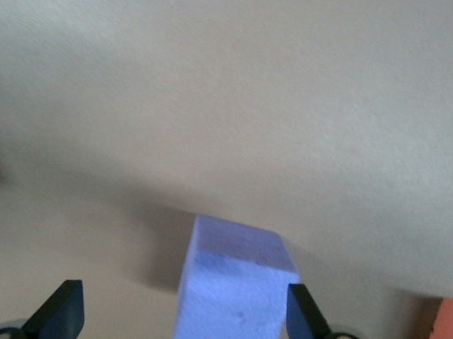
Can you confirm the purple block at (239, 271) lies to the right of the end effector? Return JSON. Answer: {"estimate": true}
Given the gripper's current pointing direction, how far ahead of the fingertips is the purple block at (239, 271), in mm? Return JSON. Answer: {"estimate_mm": 20}
